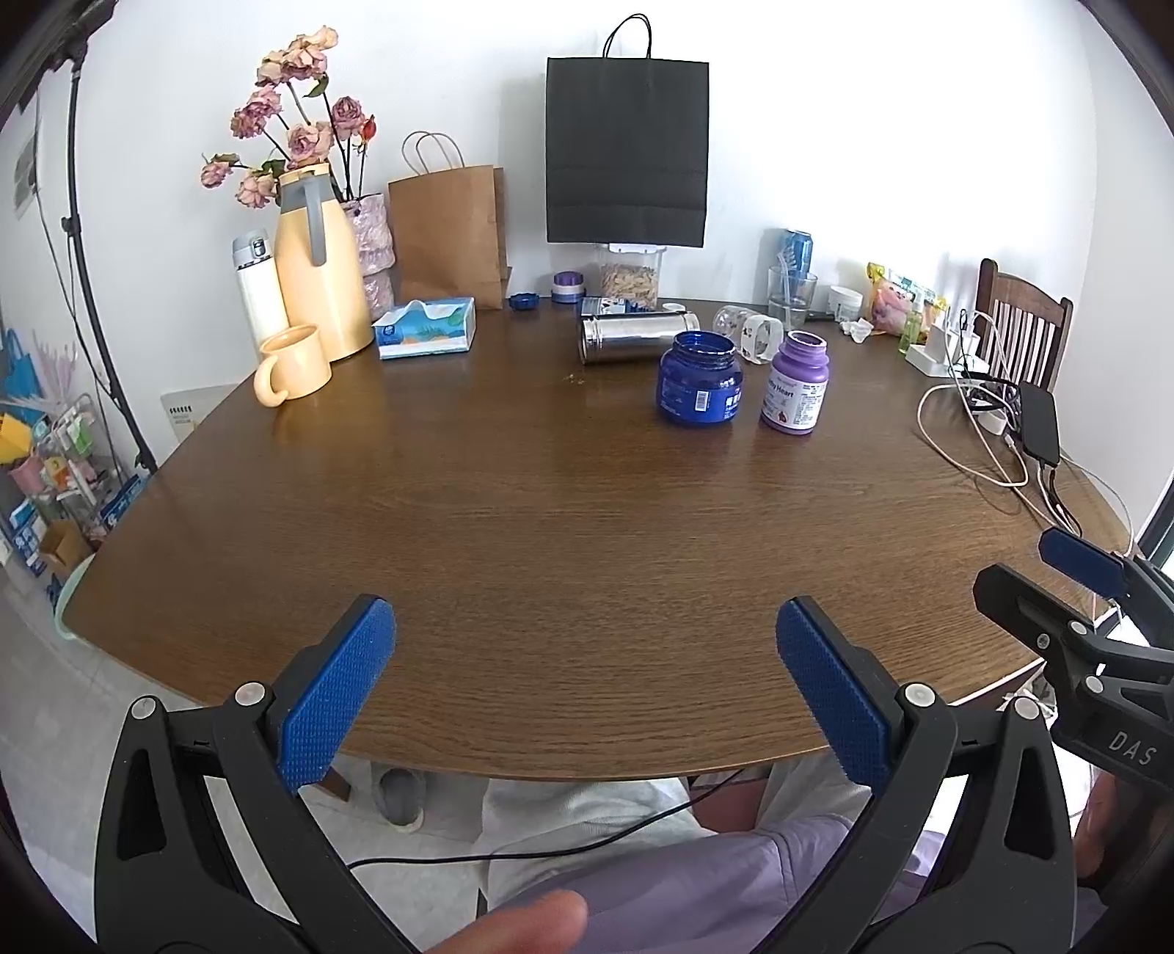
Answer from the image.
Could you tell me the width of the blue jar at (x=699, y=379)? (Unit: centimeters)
8.5 cm
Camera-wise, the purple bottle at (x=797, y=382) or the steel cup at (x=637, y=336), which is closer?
The purple bottle
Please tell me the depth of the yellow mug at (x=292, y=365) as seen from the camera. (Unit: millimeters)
489 mm
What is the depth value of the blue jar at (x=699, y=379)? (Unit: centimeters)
41.4 cm
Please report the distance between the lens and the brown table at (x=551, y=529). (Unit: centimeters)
34.0 cm
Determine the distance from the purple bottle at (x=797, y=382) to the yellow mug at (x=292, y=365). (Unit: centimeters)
59.8 cm
